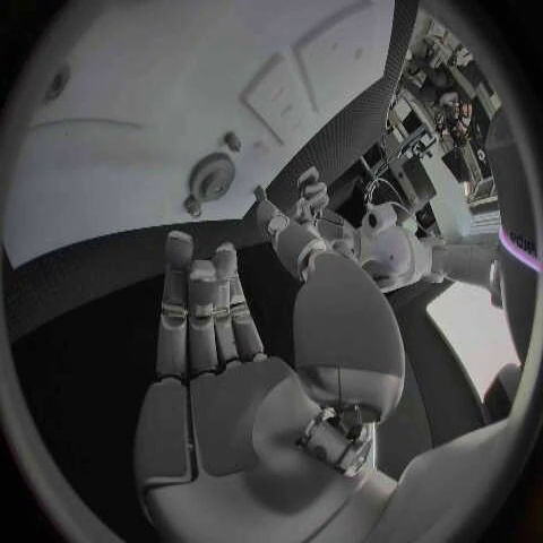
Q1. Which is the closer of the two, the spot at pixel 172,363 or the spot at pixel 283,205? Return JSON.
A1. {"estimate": "spot at pixel 172,363"}

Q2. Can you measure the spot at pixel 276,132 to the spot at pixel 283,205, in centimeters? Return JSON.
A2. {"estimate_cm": 29.8}

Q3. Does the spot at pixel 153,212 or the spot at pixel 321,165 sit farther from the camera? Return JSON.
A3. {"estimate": "spot at pixel 321,165"}

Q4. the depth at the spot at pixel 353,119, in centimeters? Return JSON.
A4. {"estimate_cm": 23.8}

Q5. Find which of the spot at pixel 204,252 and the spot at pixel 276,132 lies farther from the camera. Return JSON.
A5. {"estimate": "spot at pixel 204,252"}

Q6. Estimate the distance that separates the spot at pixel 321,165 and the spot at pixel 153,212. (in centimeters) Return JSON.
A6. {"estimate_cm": 40.7}

